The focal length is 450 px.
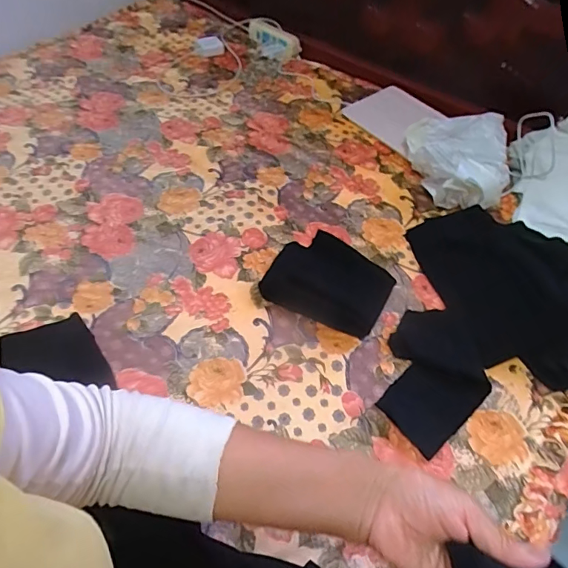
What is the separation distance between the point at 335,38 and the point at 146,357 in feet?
4.182

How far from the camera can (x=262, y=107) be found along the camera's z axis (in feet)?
3.626

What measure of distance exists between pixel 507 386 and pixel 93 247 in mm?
699

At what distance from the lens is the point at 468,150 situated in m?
0.902

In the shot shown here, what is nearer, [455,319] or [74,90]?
[455,319]

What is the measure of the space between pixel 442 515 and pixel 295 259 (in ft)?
1.597

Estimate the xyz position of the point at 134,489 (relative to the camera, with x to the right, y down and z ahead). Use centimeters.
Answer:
(-10.7, 14.7, 31.9)

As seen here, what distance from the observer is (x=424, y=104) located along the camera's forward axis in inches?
40.51

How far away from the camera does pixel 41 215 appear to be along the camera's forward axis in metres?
0.831

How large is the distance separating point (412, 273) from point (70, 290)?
0.565 metres

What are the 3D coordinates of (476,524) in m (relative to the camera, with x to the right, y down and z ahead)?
(0.126, 0.158, 0.293)

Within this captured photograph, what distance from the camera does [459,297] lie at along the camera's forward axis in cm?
71.3

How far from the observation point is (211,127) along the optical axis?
102.6cm

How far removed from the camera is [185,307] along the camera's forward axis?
697 millimetres

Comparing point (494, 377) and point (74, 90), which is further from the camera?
point (74, 90)

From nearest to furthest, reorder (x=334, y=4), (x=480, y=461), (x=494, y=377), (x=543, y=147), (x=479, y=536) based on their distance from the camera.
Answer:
1. (x=479, y=536)
2. (x=480, y=461)
3. (x=494, y=377)
4. (x=543, y=147)
5. (x=334, y=4)

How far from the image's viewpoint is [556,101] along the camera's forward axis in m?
0.997

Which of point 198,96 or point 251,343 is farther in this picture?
point 198,96

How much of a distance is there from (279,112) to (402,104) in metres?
0.289

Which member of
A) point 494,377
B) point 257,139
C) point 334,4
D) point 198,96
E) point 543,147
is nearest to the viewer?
point 494,377

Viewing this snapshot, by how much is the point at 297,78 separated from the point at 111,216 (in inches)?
25.43

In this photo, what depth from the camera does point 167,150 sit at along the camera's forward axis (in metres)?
0.962

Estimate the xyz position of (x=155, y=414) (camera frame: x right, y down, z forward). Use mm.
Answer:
(-95, 97, 330)
